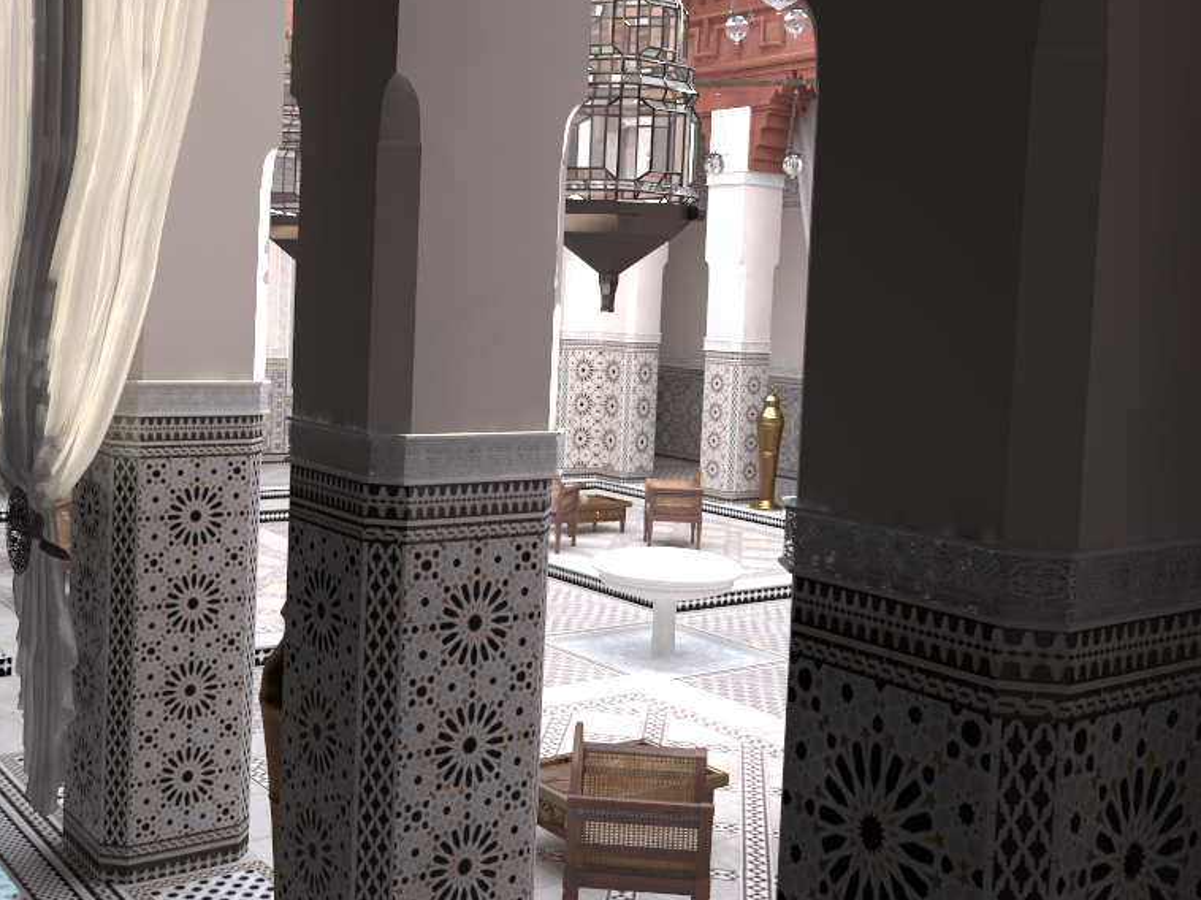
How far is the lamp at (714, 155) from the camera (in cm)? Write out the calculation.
Opposite edges: (715, 86), (721, 173)
True size ~ 33.9 cm
Size in the image = sqrt((721 - 715)**2 + (173 - 86)**2) = 87 px
Focal length ~ 1410 px
Distance = focal length * true size / size in the image = 1410 * 33.9 / 87 = 549.4 cm
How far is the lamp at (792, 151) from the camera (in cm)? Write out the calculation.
Opposite edges: (794, 76), (793, 178)
True size ~ 38.4 cm
Size in the image = sqrt((794 - 793)**2 + (178 - 76)**2) = 102 px
Distance = focal length * true size / size in the image = 1410 * 38.4 / 102 = 530.8 cm
